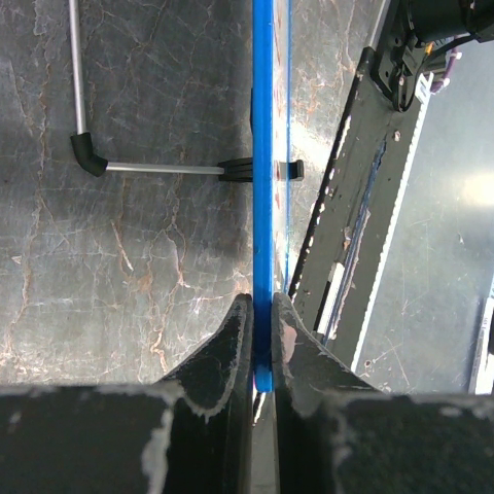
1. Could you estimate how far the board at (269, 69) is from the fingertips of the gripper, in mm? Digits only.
73
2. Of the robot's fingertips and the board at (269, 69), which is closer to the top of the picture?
the board at (269, 69)
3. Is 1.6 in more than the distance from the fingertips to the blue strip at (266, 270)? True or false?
true
